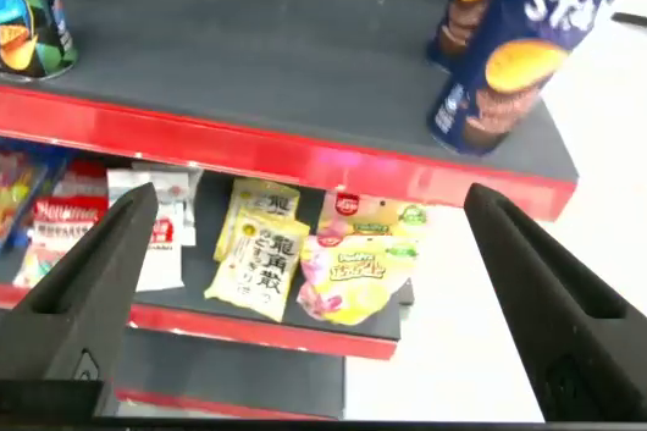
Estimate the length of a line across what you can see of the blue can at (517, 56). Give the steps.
Physical span ≈ 6.1 cm
Edge pixels: (480, 26), (547, 80)
Span in the image = √((547 − 480)² + (80 − 26)²) = 86 px
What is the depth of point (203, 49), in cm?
38.5
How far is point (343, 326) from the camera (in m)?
0.697
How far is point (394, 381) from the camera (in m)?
1.237
